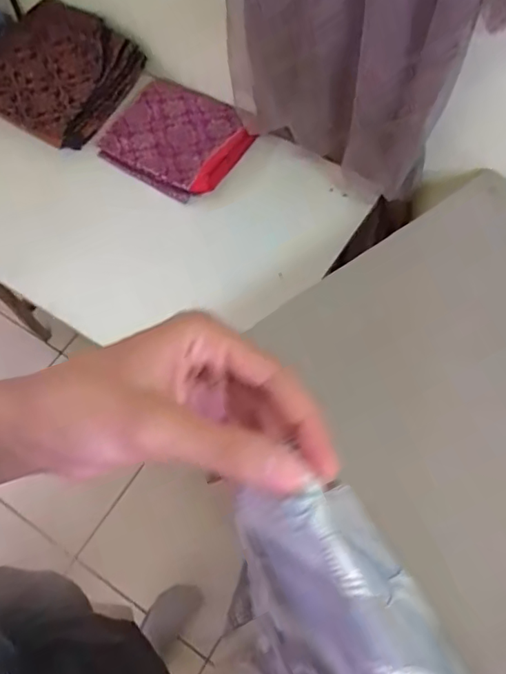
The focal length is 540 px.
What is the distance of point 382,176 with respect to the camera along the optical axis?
85.3cm

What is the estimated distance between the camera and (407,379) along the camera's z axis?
544 millimetres

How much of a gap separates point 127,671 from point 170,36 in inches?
43.19

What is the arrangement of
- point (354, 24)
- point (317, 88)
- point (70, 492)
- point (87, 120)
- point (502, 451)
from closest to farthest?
point (502, 451), point (354, 24), point (317, 88), point (87, 120), point (70, 492)

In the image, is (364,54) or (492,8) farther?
(364,54)

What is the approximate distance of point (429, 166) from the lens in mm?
795

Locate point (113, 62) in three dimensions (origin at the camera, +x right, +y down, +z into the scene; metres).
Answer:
(-0.239, -0.470, 0.924)

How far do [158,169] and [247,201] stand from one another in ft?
0.564

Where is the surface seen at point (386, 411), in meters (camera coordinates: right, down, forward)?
(0.133, 0.074, 0.539)

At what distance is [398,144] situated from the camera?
770mm

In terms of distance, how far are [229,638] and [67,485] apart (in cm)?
53.1

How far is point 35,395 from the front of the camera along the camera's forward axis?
0.244 meters

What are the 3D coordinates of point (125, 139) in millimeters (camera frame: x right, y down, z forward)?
(-220, -340, 931)

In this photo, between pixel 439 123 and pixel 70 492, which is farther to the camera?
pixel 70 492

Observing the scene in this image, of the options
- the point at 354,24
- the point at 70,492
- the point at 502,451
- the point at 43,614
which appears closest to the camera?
the point at 43,614

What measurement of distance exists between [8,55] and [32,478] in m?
0.924

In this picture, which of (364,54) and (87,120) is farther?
(87,120)

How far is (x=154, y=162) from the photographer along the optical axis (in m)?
0.931

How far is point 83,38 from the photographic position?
3.075 feet

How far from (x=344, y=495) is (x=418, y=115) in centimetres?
50.0

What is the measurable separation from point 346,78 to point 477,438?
1.639 ft

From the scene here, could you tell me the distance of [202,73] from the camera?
1.194m

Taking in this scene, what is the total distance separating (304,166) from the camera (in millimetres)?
904
